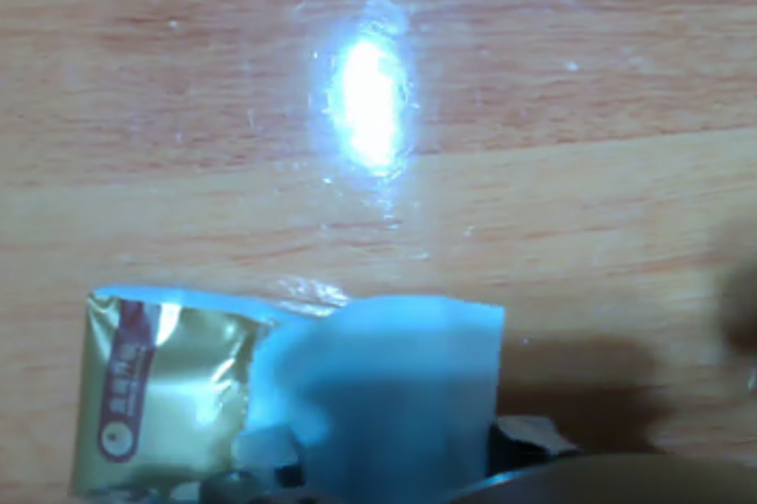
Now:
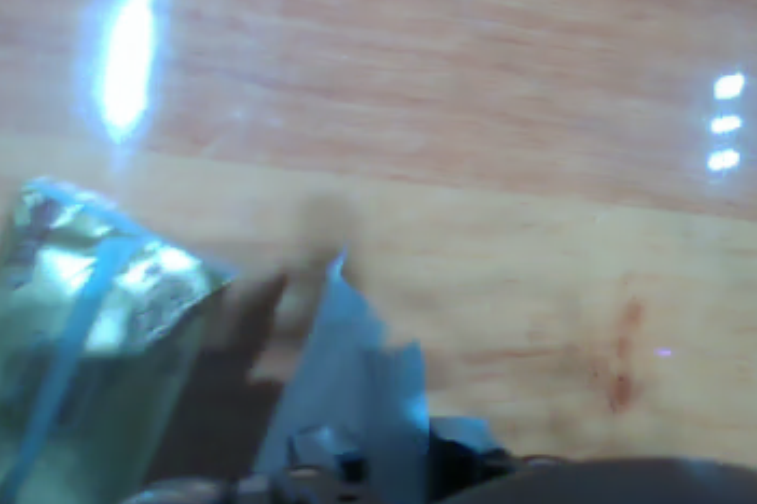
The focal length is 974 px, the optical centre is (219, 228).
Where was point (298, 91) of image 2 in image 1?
[665, 7]
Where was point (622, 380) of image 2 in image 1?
out of view
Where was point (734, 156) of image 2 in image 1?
out of view
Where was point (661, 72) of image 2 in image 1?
out of view
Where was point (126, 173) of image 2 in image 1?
[407, 193]
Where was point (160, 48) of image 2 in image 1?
out of view
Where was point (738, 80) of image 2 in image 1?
out of view
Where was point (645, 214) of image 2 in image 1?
out of view
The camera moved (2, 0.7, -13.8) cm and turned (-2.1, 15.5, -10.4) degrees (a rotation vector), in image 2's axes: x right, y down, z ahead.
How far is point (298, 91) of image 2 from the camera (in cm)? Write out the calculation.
Same point in image 1: (665, 7)
Lens distortion: small
Without the rotation = (665, 7) rotated by (2.1, -15.5, 10.4) degrees = (410, 45)
Disparity in x = 410 − 298 = 112 px
Pixels from centre = 410 − 219 = 191 px
Depth = (focal length × move right − pixels from centre × move ahead) / disparity = (974 × 2 − 191 × (-13.8)) / 112 = (1948 − (-2635.8)) / 112 = 4583.8 / 112 = 40.9 cm
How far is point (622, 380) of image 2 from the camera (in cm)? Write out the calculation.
Same point in image 1: out of view, so can't triangulate
Depth ≈ 44.0 cm
